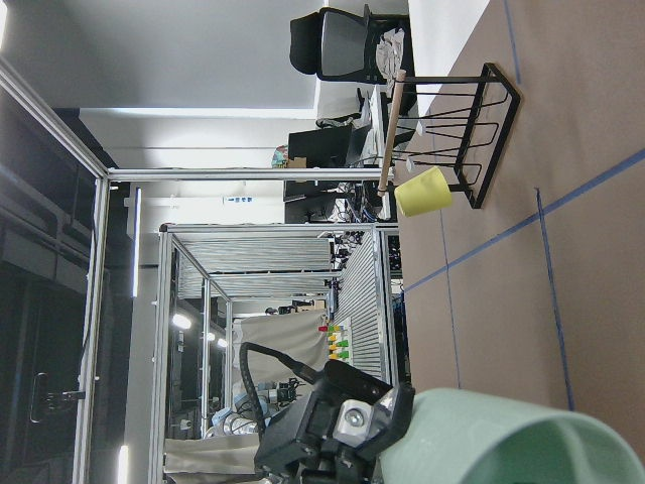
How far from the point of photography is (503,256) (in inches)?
30.60

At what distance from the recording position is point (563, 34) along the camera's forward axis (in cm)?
59.7

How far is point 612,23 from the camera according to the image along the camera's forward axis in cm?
50.8

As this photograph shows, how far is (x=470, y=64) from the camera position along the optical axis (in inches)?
35.25

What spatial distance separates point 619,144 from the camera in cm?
50.4

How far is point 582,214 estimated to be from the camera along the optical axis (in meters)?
0.570

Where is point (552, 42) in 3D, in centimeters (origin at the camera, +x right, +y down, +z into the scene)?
(30.6, -26.4, 62.1)

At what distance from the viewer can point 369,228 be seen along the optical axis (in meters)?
2.149

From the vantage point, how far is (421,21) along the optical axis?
1539mm

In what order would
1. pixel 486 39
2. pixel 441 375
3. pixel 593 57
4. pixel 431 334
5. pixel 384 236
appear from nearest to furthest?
1. pixel 593 57
2. pixel 486 39
3. pixel 441 375
4. pixel 431 334
5. pixel 384 236

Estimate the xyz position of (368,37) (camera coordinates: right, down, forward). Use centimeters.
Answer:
(29.4, -133.5, 306.9)

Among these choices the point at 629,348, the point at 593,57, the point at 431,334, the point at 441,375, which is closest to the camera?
the point at 629,348

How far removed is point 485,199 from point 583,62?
1.039 ft

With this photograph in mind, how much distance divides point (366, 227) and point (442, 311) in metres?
1.082

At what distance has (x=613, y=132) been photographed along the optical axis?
0.512 meters

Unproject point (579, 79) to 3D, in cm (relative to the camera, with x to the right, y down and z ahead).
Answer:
(31.3, -19.7, 56.8)

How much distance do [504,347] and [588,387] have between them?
22.0 cm

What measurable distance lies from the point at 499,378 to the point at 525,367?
0.101 m

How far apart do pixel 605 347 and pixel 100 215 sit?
1313 mm

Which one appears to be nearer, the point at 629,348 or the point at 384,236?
the point at 629,348

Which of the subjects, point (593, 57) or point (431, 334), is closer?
point (593, 57)

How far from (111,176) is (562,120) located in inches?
50.50

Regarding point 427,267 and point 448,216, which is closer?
point 448,216
